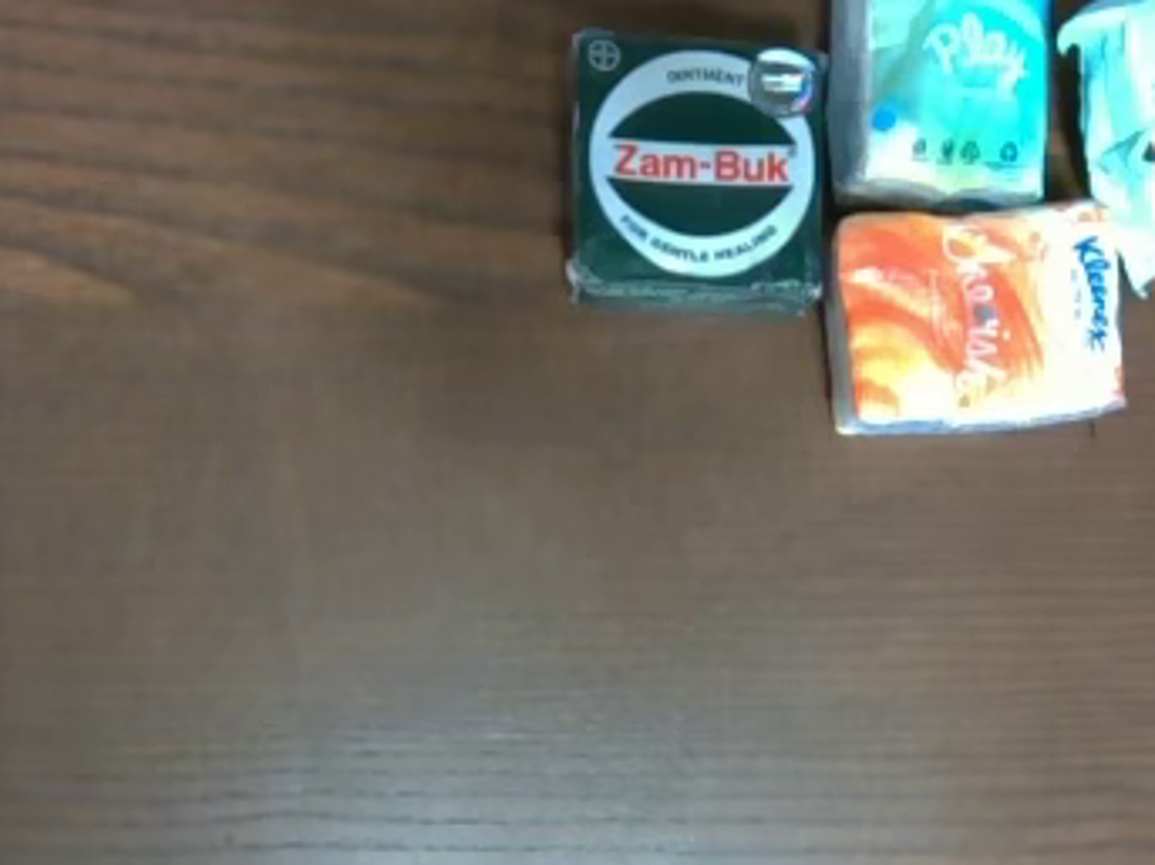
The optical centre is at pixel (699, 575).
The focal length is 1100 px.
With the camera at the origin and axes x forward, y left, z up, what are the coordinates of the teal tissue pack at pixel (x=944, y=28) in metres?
(0.267, -0.059, 0.134)

